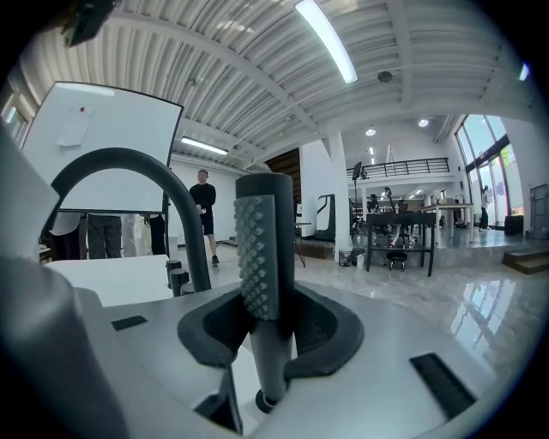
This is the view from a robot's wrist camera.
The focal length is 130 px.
The distance between the lens and the dark arched faucet seen at (188, 211) is 0.15 m.
The distance from the camera to the spot at (253, 176) is 0.07 m.
Measured from the camera, the spot at (250, 142) is 3.35 m away.
A string stretched from the spot at (222, 126) to the dark arched faucet seen at (188, 211) would measure 3.36 m.
Looking through the camera, the spot at (376, 261) is about 1.89 m away.
